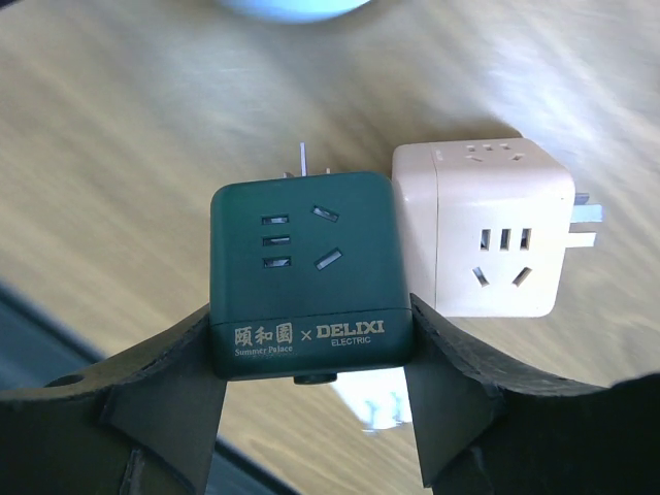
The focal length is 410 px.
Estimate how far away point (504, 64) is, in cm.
16.0
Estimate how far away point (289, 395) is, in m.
0.265
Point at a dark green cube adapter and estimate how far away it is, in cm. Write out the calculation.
Position in the image: (310, 299)
Opposite edges: (296, 177), (317, 381)
Apparent size = sqrt((317 - 296)^2 + (381 - 177)^2) = 205 px
Real size ≈ 5.9 cm
Depth = focal length * real size / apparent size = 410 * 5.9 / 205 = 11.8 cm
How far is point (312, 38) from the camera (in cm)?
16.3
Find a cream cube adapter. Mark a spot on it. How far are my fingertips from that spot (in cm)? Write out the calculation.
Where the fingertips would meet: pixel (317, 303), depth ≈ 14.9 cm
Cream cube adapter: pixel (487, 208), depth ≈ 13.2 cm
Ahead = object depth - fingertip depth = 13.2 - 14.9 = -1.7 cm
Right of the fingertips ≈ 5.5 cm
Down from the fingertips ≈ -3.3 cm
Total distance = sqrt(ahead^2 + right^2 + down^2) = sqrt((-1.7)^2 + 5.5^2 + (-3.3)^2) = 6.6 cm
